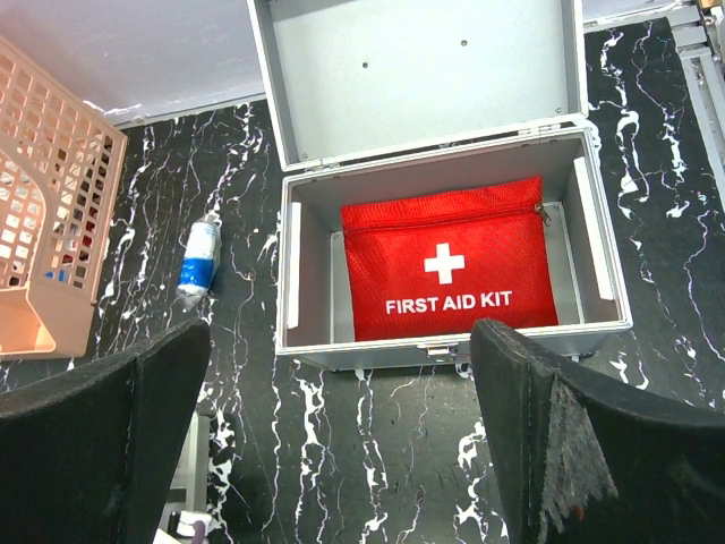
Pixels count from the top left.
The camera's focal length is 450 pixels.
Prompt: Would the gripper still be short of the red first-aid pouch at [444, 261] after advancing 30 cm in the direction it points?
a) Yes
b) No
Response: b)

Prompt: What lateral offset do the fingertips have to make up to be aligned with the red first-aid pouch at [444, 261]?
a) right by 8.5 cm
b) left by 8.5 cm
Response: a)

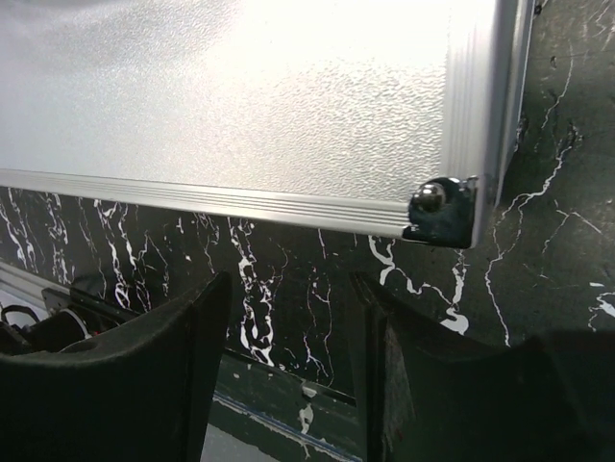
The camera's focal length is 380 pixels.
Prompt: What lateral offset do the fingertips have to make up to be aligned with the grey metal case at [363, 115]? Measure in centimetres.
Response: Right by 2.0 cm.

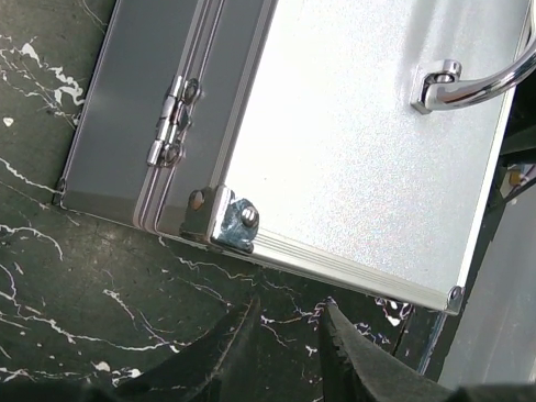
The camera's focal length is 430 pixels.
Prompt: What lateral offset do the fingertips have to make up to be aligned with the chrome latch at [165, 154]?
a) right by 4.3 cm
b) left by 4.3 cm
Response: b)

